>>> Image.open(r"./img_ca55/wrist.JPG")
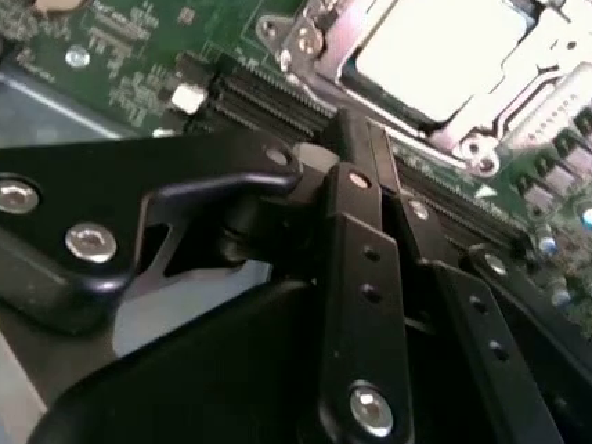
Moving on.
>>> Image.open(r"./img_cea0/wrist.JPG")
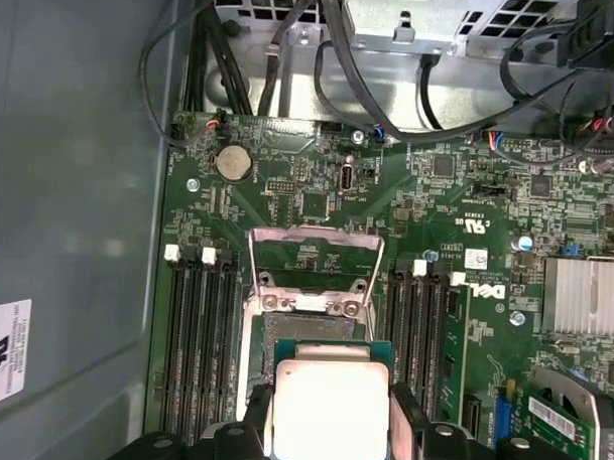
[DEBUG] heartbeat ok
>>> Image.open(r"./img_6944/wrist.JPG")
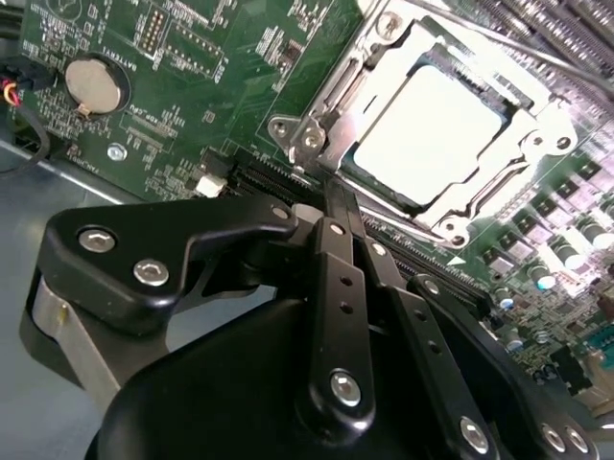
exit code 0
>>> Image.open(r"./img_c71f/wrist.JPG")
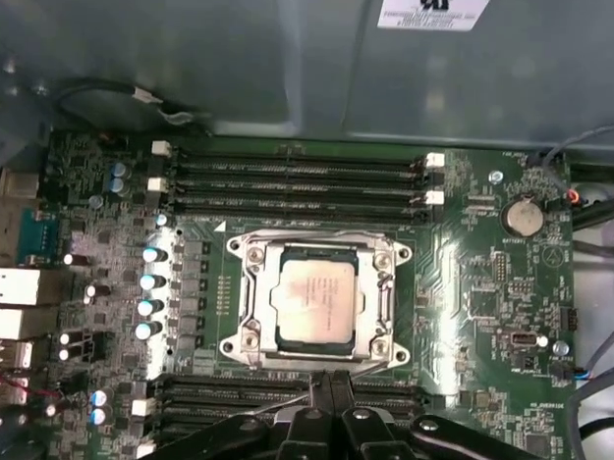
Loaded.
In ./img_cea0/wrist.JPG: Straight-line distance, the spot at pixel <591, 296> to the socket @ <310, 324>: 157 millimeters.
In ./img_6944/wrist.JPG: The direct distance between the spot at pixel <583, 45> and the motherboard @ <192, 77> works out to 135 millimeters.
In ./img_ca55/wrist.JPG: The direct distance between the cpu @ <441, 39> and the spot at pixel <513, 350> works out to 112 millimeters.
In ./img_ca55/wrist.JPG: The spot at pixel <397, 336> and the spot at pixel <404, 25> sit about 118 millimeters from each other.
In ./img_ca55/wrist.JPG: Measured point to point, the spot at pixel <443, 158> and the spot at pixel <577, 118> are 48 millimeters apart.
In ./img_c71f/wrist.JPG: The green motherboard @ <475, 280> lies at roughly 216 millimeters from the camera.
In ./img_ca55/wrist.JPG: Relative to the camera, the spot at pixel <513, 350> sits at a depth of 86 millimeters.
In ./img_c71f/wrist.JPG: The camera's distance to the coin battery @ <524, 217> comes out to 215 millimeters.
